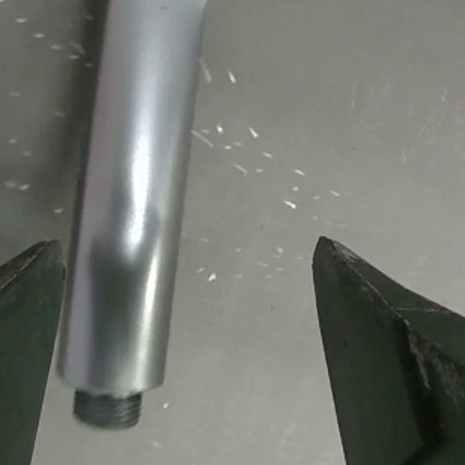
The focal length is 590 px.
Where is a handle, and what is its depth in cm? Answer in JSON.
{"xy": [136, 164], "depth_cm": 16.8}
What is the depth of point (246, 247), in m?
0.227
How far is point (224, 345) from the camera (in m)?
0.233
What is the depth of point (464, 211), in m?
0.256
